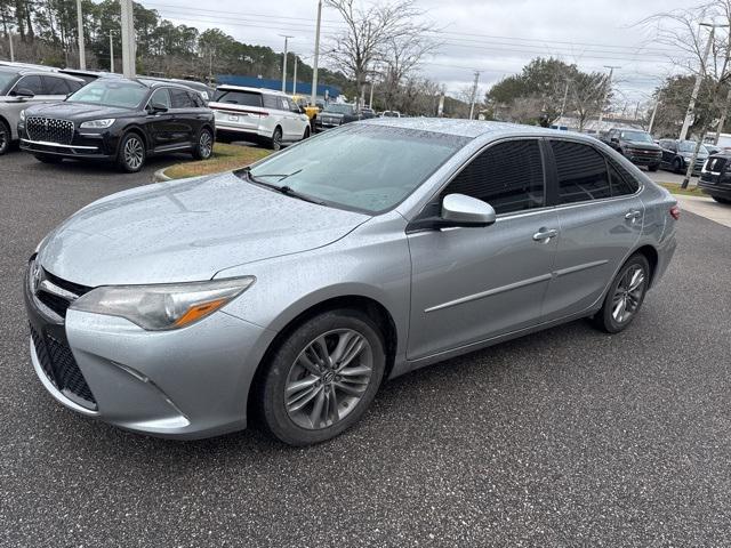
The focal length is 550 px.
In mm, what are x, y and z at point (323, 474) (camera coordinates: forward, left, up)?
(2531, 192, -923)

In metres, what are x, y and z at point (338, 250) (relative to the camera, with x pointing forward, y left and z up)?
(2.54, 0.12, 0.11)

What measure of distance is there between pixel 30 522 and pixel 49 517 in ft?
0.21

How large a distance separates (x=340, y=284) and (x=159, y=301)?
774 mm

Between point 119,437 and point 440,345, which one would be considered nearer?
point 119,437

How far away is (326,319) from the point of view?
252 centimetres

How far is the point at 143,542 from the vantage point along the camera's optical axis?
2059 millimetres

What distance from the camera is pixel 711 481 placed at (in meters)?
2.73

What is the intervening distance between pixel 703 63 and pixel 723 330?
13.9 metres

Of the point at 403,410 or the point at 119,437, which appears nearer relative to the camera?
the point at 119,437

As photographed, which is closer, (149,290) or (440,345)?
(149,290)

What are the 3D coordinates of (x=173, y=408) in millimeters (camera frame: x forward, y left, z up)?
(2238, 784, -546)

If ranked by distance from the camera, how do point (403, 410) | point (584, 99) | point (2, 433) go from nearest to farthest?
point (2, 433), point (403, 410), point (584, 99)

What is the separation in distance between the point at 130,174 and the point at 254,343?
28.8 ft

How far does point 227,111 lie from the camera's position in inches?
597

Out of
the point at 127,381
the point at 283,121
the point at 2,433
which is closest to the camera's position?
the point at 127,381

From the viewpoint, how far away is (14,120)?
1041 cm

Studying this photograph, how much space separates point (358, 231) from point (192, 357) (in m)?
0.97

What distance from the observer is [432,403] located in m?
3.21

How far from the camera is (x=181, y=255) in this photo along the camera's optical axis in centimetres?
234

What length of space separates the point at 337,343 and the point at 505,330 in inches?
51.1

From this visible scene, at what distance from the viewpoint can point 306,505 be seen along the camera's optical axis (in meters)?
2.33

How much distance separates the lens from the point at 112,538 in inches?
81.2
